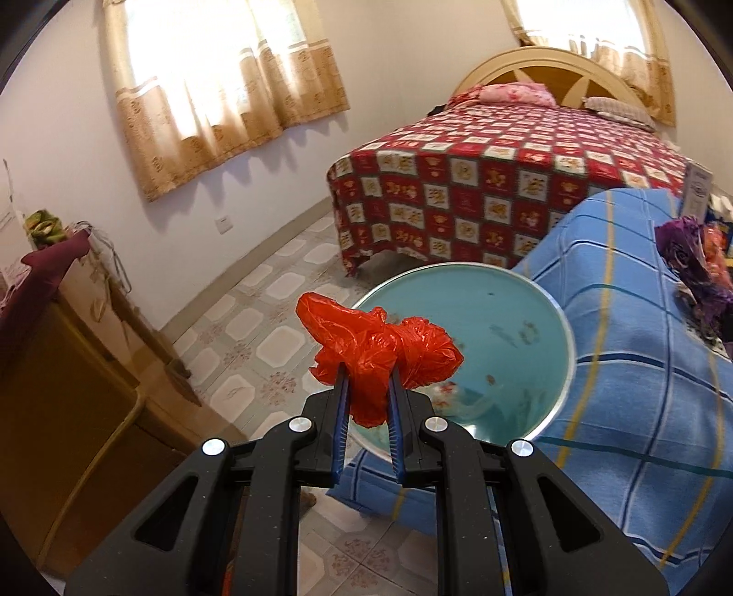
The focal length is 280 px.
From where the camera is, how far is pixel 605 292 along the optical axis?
20.3cm

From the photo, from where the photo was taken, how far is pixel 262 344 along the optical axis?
1.17 m

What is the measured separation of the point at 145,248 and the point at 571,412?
161.6cm

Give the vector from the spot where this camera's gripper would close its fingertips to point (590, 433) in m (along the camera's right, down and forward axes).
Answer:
(0.180, 0.071, 0.024)

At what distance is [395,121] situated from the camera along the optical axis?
235.6cm

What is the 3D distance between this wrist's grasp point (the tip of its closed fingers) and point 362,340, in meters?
0.02

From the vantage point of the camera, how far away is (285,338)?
1.16m

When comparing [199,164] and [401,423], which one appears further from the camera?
[199,164]

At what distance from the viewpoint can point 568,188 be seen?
0.54 metres

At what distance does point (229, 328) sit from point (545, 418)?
1.41 meters

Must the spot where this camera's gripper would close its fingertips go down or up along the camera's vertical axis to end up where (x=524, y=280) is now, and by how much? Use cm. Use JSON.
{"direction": "up", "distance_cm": 5.6}

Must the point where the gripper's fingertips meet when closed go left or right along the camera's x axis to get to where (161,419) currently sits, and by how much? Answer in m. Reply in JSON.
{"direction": "left", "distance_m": 0.272}

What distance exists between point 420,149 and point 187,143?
3.782 ft

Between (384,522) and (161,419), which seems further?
(384,522)

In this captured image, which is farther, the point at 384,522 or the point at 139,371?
the point at 384,522

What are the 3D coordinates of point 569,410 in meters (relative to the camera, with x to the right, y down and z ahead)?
(0.173, 0.093, 0.182)

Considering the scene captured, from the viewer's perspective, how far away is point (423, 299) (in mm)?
333

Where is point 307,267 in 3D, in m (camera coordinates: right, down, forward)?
(-0.329, -0.185, 1.528)

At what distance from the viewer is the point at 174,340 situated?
4.356 feet

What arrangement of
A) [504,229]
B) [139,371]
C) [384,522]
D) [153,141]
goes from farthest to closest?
[153,141] > [504,229] > [384,522] > [139,371]

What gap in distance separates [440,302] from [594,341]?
0.19m

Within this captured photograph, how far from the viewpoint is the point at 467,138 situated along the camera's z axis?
76.4 cm

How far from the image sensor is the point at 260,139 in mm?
1355

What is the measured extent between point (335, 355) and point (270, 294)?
1410mm

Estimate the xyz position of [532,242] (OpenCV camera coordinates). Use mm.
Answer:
(479, -172, 708)

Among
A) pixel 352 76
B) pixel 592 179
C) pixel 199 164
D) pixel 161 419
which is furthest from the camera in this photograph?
pixel 352 76

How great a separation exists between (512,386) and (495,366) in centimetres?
4.0
